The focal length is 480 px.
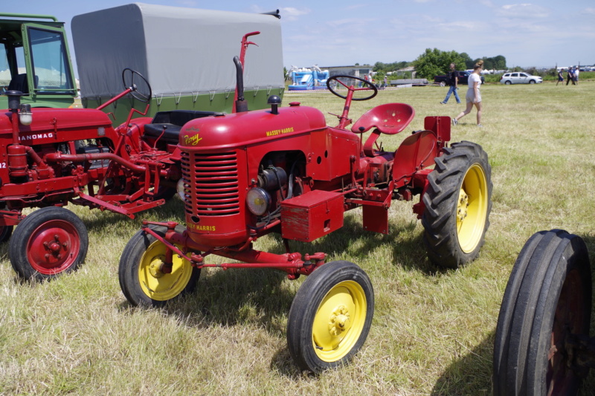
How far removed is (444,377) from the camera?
2.47 metres

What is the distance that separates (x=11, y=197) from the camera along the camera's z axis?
13.3ft

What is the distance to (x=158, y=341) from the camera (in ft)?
9.12

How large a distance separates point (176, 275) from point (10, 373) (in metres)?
1.15

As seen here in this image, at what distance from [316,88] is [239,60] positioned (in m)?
45.5

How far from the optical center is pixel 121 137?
495 cm

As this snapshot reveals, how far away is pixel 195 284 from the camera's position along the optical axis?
3.44m

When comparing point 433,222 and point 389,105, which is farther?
point 389,105

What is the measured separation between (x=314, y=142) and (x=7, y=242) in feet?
10.9

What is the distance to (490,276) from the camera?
3.51m

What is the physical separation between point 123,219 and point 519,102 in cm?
1839

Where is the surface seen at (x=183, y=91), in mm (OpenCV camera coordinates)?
(-2030, -1905, 8555)

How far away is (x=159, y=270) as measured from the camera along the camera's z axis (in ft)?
10.5

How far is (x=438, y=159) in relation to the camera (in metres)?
3.56

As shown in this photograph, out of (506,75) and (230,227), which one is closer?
(230,227)

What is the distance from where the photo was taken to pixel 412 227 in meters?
4.60

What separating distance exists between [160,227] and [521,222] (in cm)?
338

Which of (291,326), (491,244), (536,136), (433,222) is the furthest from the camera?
(536,136)

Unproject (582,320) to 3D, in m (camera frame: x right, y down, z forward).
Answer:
(1.24, 0.53, 2.10)

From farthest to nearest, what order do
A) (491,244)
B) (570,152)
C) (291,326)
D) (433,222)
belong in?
1. (570,152)
2. (491,244)
3. (433,222)
4. (291,326)

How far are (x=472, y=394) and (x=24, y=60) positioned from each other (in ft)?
20.5

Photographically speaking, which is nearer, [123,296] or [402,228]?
[123,296]

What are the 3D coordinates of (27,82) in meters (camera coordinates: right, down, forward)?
(-3.38, -1.45, 6.03)
